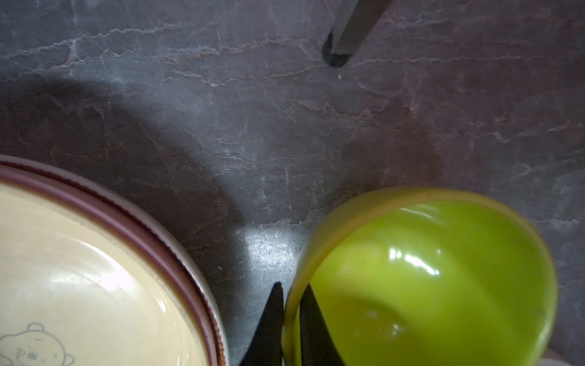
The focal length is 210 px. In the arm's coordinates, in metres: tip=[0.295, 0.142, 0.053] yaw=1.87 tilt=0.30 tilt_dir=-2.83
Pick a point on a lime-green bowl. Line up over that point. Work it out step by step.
Lime-green bowl: pixel (427, 285)
Spot straight below the gripper: (286, 247)
Offset right in the picture ≈ 0.079 m
Offset up in the picture ≈ -0.009 m
Picture right, in the arm's axes = (cos(yaw), sin(yaw)) = (cos(1.87), sin(1.87)) = (-0.295, 0.956)
Picture up, in the arm's axes = (-sin(yaw), cos(yaw)) = (-0.956, -0.295)
Move = offset right * picture right + offset up * picture up = 0.079 * (-0.295, 0.956) + (-0.009) * (-0.956, -0.295) = (-0.015, 0.078) m
Target = tip + move = (0.295, 0.142) + (-0.015, 0.078) = (0.280, 0.220) m
Length of the move = sqrt((-0.015)^2 + 0.078^2) = 0.079 m
Lined up already (within 0.02 m)? 0.079 >= 0.02, so no
